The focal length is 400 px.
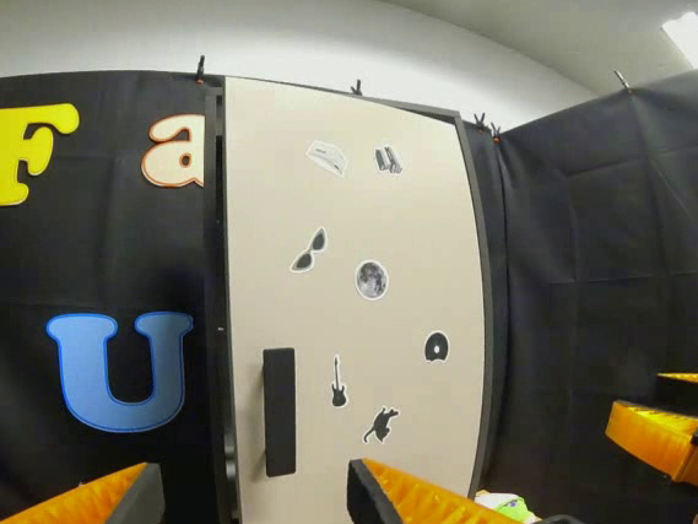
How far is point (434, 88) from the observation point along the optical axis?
1368 millimetres

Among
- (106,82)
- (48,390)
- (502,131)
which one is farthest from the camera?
(502,131)

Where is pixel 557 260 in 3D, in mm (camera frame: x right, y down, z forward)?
(700, -15, 1176)

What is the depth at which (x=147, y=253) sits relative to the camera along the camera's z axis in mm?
815

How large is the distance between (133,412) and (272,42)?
1322 mm

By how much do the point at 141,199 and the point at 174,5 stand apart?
0.861m

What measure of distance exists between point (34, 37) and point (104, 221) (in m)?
0.821

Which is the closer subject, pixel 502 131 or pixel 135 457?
pixel 135 457

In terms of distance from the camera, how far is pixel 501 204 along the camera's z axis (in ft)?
3.971

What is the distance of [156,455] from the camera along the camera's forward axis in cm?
73.3

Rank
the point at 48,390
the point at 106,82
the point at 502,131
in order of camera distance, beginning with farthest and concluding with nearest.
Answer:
the point at 502,131
the point at 106,82
the point at 48,390

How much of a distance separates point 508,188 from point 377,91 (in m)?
0.568

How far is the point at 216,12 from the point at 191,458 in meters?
1.552

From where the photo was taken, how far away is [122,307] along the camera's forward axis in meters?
0.764

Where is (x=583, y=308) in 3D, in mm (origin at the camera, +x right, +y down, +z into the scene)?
(810, 157, 1157)

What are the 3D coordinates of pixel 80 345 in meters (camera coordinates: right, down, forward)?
(-0.580, 0.208, 0.694)

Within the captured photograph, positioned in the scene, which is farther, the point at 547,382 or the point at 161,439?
the point at 547,382

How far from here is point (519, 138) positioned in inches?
49.72

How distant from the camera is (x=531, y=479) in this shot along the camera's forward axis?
1039 millimetres

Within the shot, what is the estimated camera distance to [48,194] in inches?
27.81

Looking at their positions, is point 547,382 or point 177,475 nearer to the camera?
point 177,475

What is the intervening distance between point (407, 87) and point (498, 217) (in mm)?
615

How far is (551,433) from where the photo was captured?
107.3 cm
